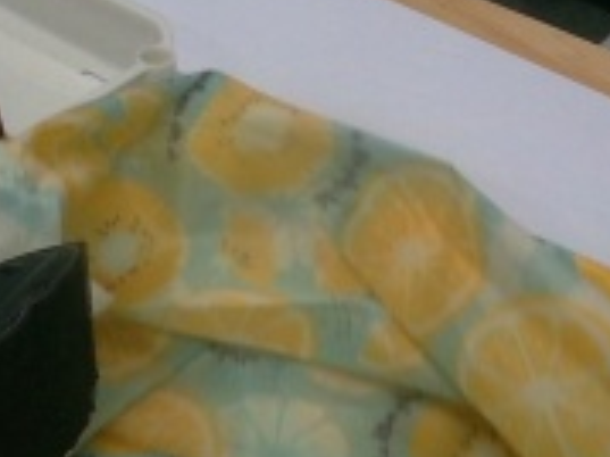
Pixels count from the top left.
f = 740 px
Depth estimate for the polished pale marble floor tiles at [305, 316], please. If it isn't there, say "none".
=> none
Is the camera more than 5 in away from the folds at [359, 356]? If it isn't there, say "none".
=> Yes
